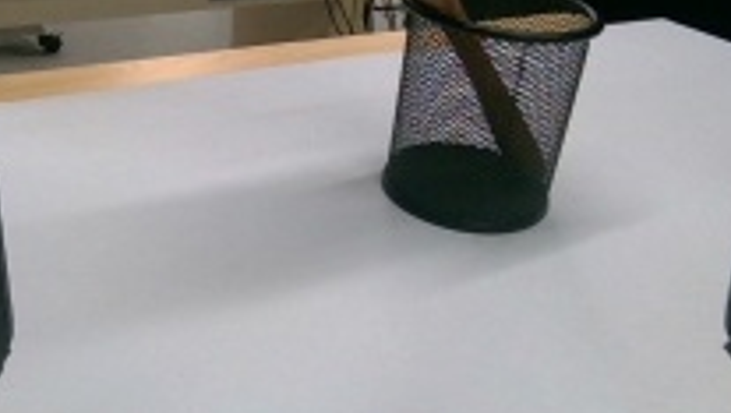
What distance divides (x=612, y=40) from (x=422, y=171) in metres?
0.38

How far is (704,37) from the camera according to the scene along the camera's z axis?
27.96 inches

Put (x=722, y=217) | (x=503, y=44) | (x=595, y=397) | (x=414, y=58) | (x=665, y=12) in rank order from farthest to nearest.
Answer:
(x=665, y=12), (x=722, y=217), (x=414, y=58), (x=503, y=44), (x=595, y=397)

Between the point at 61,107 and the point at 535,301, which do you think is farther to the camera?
the point at 61,107

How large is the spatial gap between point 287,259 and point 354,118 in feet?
0.53

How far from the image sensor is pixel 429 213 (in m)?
0.36

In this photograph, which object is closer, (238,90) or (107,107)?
(107,107)

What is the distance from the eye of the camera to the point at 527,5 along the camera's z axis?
38.1 centimetres

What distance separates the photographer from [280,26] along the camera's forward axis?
201.3 cm

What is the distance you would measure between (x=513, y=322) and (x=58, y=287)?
17.6 cm

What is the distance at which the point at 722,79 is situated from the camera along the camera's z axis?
2.006 feet

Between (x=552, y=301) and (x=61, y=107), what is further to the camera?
(x=61, y=107)

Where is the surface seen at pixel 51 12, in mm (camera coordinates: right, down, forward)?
(-619, -382, 1432)

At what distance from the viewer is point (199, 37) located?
238.5 cm

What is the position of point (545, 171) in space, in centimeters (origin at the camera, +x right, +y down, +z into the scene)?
(8.2, -1.7, 36.2)

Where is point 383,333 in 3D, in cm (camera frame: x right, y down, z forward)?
(0.6, 4.7, 29.1)

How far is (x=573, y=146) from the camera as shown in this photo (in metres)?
0.46

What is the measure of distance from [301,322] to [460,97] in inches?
4.68

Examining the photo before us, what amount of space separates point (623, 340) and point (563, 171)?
0.14 meters

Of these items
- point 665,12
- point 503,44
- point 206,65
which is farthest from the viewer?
point 665,12

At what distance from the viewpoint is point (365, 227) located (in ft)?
1.16

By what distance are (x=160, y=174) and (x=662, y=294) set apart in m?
0.23

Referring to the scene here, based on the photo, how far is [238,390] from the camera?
25.4 centimetres
